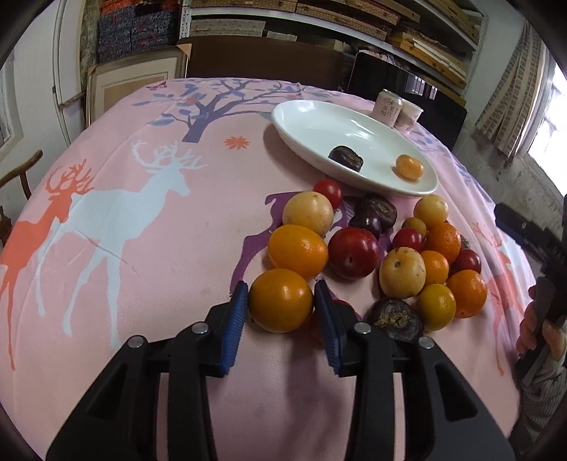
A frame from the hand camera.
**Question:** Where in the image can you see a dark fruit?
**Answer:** (346,159)

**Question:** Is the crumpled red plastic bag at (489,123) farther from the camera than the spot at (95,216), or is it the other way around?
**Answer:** not in this picture

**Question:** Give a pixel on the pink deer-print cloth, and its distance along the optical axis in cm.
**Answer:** (142,270), 13cm

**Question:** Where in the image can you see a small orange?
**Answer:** (409,166)

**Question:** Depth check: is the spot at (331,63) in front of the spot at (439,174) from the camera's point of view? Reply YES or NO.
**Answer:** NO

